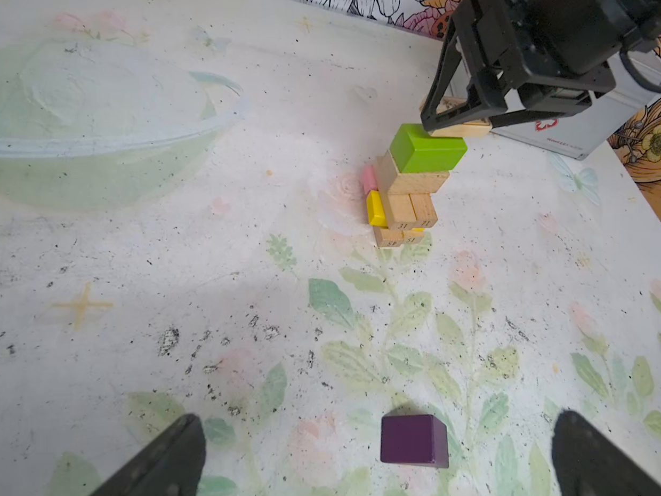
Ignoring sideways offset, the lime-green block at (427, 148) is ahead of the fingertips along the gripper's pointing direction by 24.2 cm.
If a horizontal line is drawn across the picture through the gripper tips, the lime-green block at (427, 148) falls above it.
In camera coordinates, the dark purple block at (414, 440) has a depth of 26.4 cm.
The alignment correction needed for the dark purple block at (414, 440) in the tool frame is 2.6 cm right and 16.0 cm down.
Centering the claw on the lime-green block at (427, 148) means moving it 4.3 cm right and 0.9 cm up.
